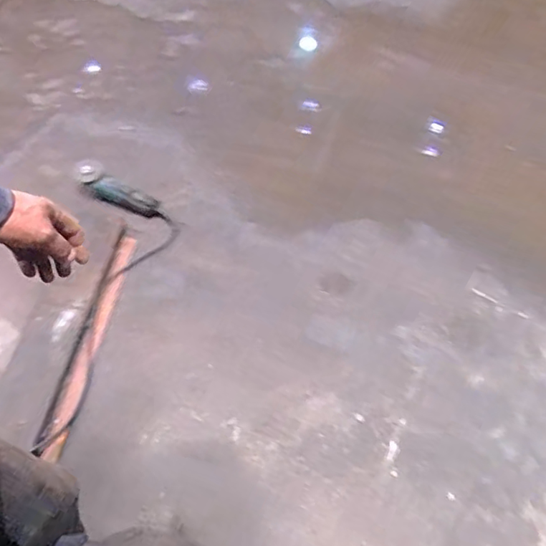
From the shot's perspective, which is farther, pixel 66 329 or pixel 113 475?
pixel 66 329

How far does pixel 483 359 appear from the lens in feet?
4.544

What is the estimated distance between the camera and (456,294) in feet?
4.867

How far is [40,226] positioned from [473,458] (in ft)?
3.534

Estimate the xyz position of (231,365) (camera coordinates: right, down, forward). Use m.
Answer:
(-0.109, 0.244, 1.412)

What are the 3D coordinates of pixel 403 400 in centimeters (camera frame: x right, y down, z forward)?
(32.4, 31.5, 131.7)

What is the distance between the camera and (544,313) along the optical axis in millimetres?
1418

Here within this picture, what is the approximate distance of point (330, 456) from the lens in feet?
4.127

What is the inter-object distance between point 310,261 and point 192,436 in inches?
23.60

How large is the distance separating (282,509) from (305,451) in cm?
13.7

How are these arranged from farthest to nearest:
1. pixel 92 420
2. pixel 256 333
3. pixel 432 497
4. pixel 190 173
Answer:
1. pixel 190 173
2. pixel 256 333
3. pixel 92 420
4. pixel 432 497

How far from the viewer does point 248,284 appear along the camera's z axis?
156.8 cm

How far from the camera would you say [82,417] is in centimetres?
133.5

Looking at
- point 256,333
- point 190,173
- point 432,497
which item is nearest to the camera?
point 432,497

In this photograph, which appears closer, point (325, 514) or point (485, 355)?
point (325, 514)

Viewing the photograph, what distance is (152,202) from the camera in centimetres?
166.5

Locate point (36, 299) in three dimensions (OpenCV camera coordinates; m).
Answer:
(-0.652, 0.072, 1.477)

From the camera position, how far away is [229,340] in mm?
1459

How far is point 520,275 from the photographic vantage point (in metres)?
1.548

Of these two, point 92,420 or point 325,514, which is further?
point 92,420

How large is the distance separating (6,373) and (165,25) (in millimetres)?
1800

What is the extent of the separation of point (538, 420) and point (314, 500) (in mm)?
569

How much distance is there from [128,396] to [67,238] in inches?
31.89
